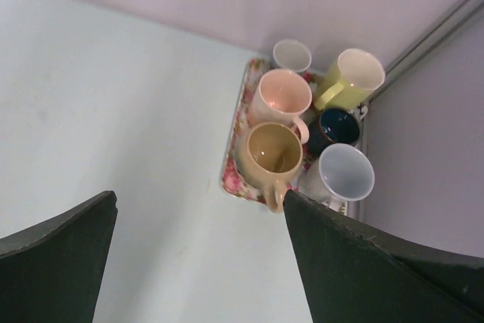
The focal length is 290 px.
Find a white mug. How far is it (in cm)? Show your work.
Pixel: (290, 52)
Endpoints: (273, 50), (311, 61)
Span in the image = sqrt((311 - 273)^2 + (61 - 50)^2) = 40 px
Real span: about 6.8 cm
Distance = focal length * real span / span in the image = 290 * 6.8 / 40 = 49.3 cm
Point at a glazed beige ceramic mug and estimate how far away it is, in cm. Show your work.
Pixel: (269, 153)
Endpoints: (255, 187), (280, 124)
Span in the image = sqrt((280 - 255)^2 + (187 - 124)^2) = 68 px
Real span: about 10.3 cm
Distance = focal length * real span / span in the image = 290 * 10.3 / 68 = 43.9 cm
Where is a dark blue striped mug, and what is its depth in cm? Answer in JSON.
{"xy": [334, 128], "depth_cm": 50.7}
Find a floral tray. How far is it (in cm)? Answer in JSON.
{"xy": [233, 184], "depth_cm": 48.6}
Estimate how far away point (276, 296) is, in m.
0.433
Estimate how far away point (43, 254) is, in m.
0.081
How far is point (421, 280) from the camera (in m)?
0.058
